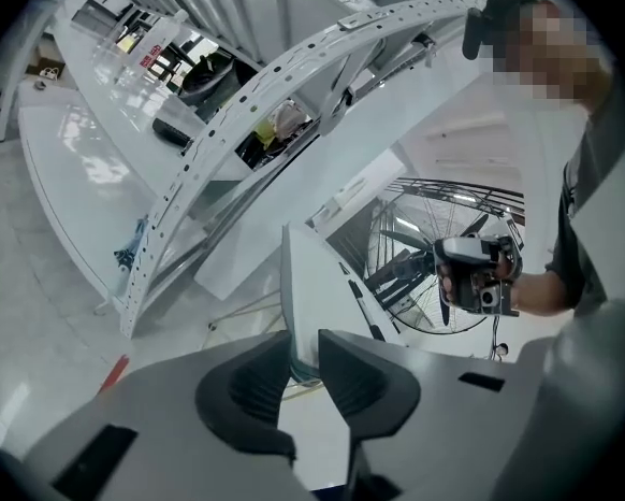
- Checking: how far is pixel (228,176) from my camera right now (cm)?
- roughly 40.7 cm
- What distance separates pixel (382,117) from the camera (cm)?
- roughly 54.2 cm
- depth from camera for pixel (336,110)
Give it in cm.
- roughly 36.2 cm
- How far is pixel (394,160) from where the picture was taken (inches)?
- roughly 107.1 in
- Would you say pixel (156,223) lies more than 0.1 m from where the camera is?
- yes
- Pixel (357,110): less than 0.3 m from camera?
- no
